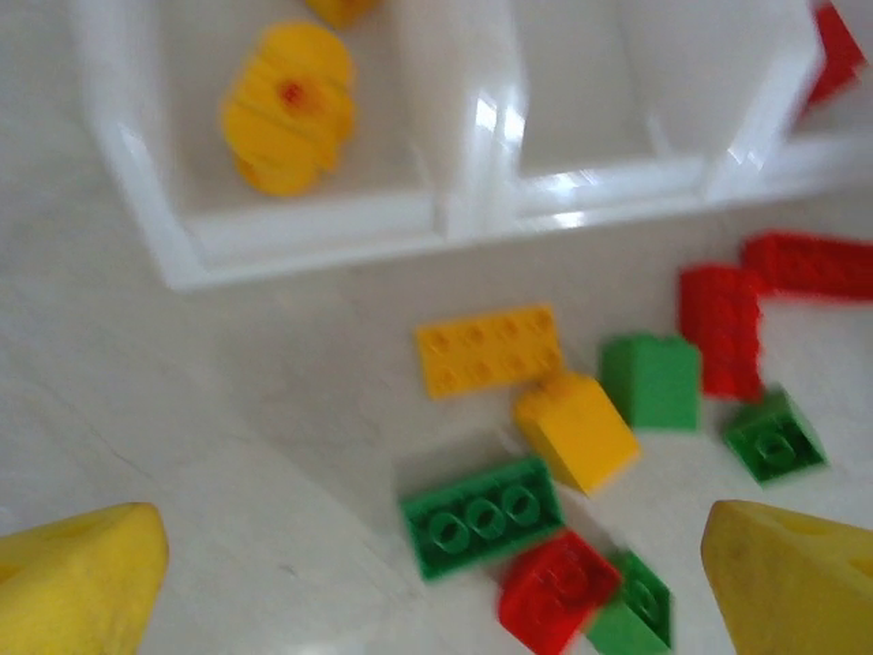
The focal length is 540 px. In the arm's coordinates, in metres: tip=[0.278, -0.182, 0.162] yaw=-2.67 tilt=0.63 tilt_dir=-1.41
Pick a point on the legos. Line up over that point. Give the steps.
Legos: at (484, 512)
Spot straight below the gripper: (358, 457)
Gap right in the image ≈ 0.051 m
Gap up in the image ≈ -0.023 m
Image right, in the arm's axes = (cos(yaw), sin(yaw)) = (cos(-2.67), sin(-2.67)) = (-0.891, -0.454)
Image up, in the arm's axes = (-sin(yaw), cos(yaw)) = (0.454, -0.891)
Move = gap right × image right + gap up × image up = 0.051 × (-0.891, -0.454) + (-0.023) × (0.454, -0.891) = (-0.056, -0.003) m
New position = tip + move = (0.278, -0.182) + (-0.056, -0.003) = (0.222, -0.185) m
Distance to move = √((-0.056)² + (-0.003)²) = 0.056 m
Lined up before the move (within 0.02 m)? 0.056 ≥ 0.02, so no
